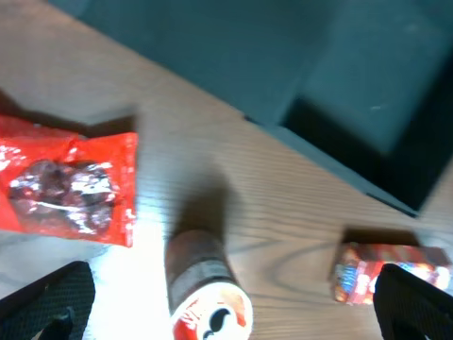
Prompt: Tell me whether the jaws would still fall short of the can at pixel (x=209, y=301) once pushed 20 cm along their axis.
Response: no

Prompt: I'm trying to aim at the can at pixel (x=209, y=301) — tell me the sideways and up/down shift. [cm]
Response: left by 1.8 cm, down by 13.9 cm

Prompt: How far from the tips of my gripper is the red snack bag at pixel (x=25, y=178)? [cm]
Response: 21.1 cm

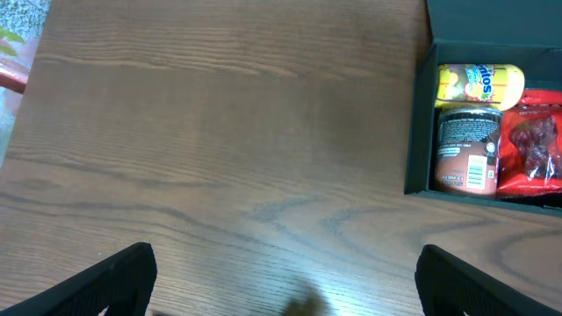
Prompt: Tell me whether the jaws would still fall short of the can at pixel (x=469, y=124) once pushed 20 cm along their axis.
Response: yes

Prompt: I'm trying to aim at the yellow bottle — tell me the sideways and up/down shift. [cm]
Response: right by 24.5 cm, up by 0.3 cm

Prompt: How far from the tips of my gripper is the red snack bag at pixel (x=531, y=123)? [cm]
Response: 39.0 cm

